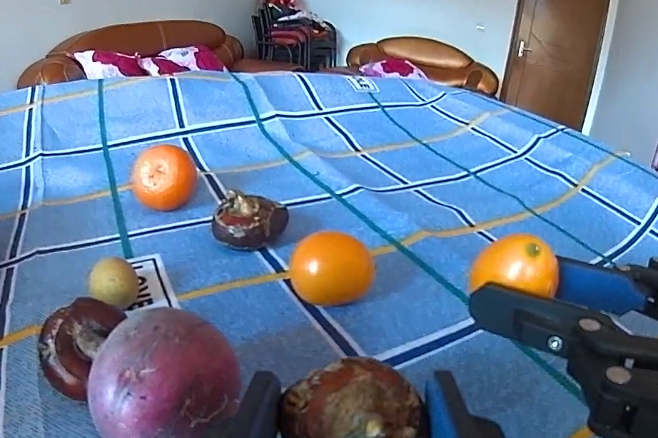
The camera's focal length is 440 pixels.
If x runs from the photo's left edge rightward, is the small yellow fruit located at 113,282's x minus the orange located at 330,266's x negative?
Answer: yes
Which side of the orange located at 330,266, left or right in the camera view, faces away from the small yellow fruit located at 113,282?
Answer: right
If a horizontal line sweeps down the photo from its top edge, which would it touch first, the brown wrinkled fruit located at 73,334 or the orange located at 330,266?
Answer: the orange
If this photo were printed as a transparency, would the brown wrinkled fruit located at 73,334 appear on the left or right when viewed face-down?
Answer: right
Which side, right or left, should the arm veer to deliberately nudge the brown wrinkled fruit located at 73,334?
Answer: left
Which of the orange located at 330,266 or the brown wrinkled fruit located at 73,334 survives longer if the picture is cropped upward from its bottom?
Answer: the orange
